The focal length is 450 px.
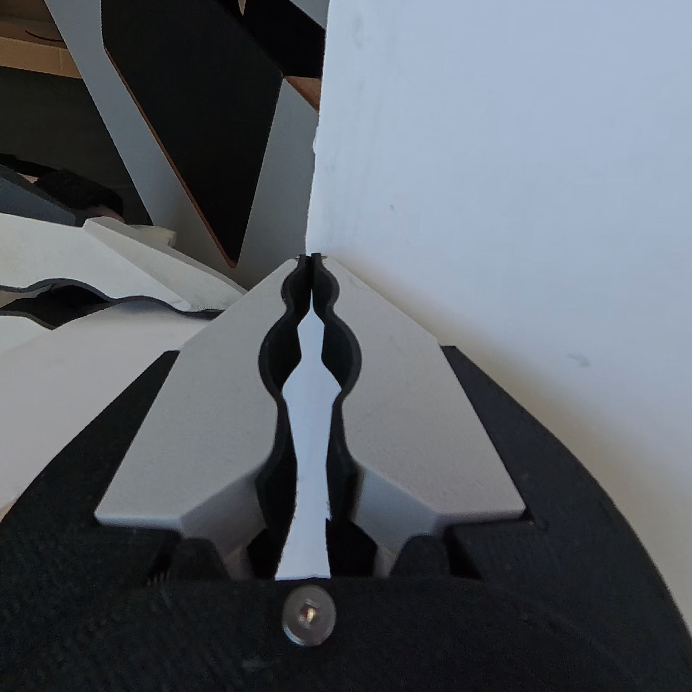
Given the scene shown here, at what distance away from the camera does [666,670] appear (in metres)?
0.055

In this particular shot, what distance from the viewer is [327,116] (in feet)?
0.426

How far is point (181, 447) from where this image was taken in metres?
0.075

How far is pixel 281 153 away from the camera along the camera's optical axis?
0.155 m

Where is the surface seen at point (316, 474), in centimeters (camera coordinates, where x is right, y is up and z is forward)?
(-1.3, -5.2, 19.0)

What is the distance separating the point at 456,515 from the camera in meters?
0.068

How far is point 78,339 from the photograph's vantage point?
0.459 ft

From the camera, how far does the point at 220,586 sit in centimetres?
5.5

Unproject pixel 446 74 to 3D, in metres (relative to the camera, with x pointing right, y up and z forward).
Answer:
(0.022, 0.062, 0.097)

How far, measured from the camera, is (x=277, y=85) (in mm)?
147

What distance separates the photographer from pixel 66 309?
0.160m

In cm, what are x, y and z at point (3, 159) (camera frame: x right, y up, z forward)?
(-15.5, 8.4, 18.3)

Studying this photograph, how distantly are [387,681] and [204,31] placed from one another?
0.227m
